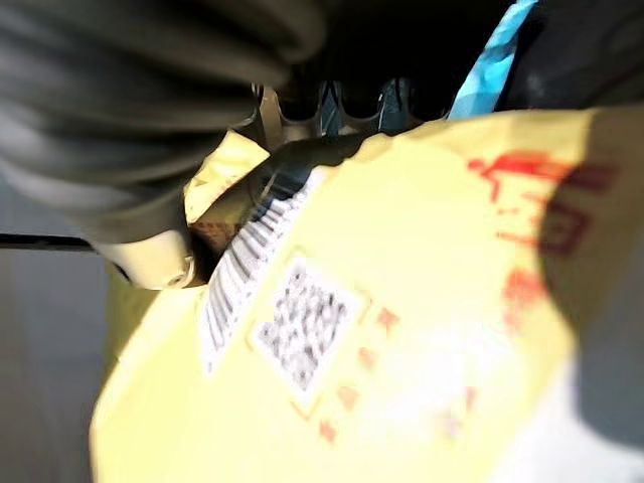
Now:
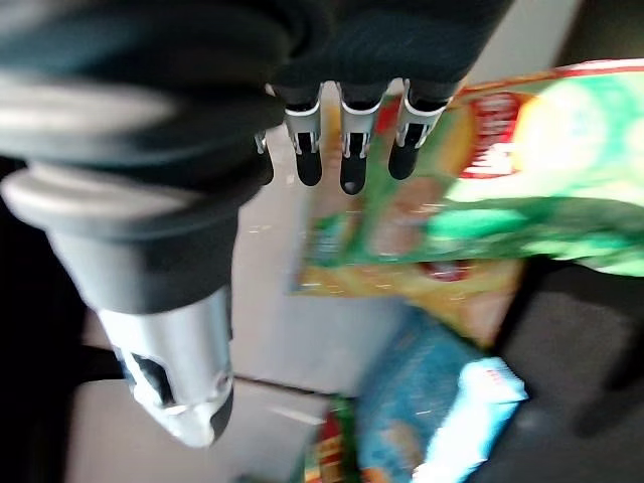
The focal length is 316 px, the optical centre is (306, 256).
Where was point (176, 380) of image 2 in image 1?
moved
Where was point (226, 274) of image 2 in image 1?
on the gripper
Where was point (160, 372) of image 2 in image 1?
on the gripper
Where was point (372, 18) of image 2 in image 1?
moved
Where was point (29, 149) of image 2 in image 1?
moved
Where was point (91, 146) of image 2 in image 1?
moved
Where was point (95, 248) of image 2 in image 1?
moved
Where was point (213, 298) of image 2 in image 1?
on the gripper
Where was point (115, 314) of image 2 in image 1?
on the gripper
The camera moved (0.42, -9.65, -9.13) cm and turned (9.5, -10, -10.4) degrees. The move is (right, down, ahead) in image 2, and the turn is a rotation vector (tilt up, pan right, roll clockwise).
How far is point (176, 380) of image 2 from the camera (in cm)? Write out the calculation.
In image 1: it moved, so can't triangulate
Depth ≈ 7.4 cm
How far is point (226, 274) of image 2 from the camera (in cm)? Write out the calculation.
In image 1: it moves with the camera, so can't triangulate
Depth ≈ 7.0 cm
